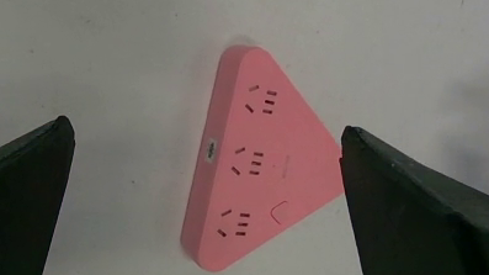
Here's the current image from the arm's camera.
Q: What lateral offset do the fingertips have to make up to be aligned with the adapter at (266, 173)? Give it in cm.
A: Right 3.3 cm
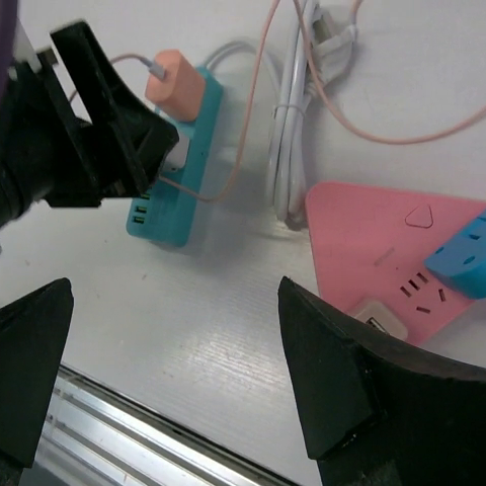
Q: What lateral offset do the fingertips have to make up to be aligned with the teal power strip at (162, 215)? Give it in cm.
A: Left 1.7 cm
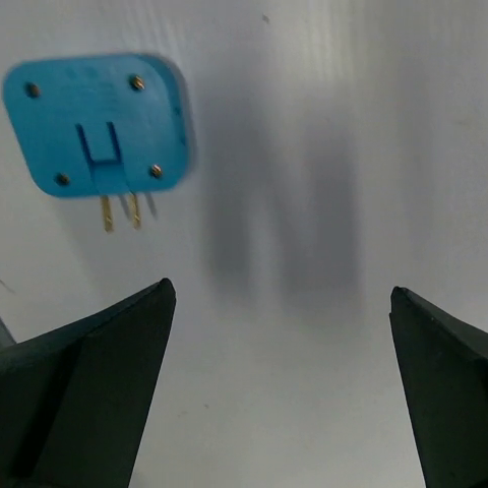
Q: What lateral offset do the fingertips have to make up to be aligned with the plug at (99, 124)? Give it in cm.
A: Left 7.4 cm
